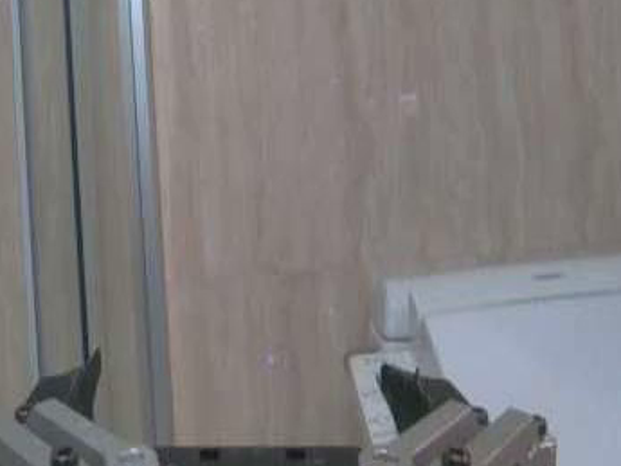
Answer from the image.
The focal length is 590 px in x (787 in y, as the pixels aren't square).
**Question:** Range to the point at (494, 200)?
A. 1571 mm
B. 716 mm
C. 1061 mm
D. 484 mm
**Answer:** C. 1061 mm

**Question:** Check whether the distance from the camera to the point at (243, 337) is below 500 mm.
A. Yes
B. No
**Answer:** B. No

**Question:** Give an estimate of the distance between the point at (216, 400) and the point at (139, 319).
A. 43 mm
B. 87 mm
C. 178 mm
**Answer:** C. 178 mm

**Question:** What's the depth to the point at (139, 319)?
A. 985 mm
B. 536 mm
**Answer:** A. 985 mm

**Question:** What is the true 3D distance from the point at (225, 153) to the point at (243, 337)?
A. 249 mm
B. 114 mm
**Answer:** A. 249 mm

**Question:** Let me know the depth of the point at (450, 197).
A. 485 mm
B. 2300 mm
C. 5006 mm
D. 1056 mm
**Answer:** D. 1056 mm

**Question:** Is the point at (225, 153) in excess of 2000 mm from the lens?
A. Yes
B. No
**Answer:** B. No

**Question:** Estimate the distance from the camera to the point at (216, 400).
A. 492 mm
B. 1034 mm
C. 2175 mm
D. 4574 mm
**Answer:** B. 1034 mm

